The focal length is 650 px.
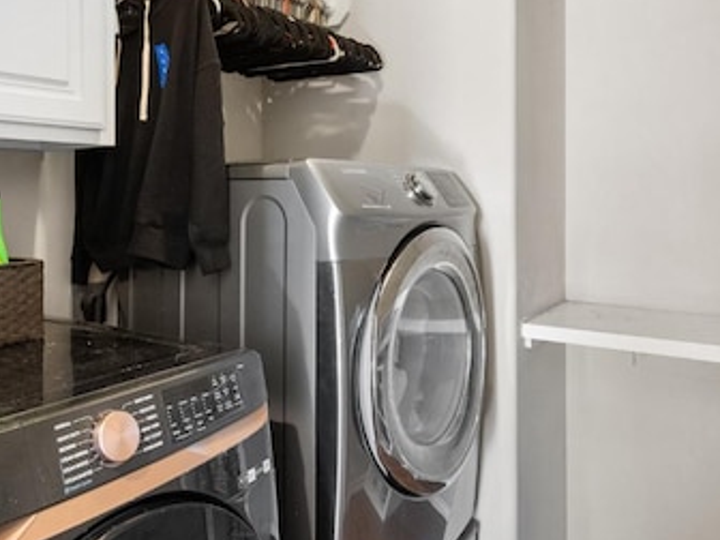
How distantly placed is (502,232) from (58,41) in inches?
51.3

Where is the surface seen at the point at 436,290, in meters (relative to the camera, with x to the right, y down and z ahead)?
(0.19, 0.05, 1.76)

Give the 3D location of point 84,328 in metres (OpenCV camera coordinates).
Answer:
(-0.62, 0.13, 1.41)

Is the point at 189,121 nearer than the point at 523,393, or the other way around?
the point at 189,121

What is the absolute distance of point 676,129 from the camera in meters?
2.15

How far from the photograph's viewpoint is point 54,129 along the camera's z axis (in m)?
1.31

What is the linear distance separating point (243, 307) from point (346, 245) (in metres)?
0.31

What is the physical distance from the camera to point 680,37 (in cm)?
212

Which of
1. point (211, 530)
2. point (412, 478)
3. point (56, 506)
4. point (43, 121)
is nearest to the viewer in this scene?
point (56, 506)

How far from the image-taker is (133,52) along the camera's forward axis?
152 centimetres

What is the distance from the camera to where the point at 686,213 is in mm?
2173

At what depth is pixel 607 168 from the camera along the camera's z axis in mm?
2274

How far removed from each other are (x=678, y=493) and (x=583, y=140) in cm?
118

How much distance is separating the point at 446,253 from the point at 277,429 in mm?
616

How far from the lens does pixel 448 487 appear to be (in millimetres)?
1847

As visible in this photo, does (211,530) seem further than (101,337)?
No

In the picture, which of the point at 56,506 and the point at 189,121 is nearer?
the point at 56,506

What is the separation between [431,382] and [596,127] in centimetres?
113

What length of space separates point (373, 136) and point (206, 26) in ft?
2.77

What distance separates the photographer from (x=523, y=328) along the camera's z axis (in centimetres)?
196

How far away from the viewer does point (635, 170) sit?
223cm

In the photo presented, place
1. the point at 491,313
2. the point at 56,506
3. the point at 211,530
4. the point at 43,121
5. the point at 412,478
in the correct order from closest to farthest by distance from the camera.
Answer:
1. the point at 56,506
2. the point at 211,530
3. the point at 43,121
4. the point at 412,478
5. the point at 491,313

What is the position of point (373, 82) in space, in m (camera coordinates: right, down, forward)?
(0.04, -0.64, 2.17)
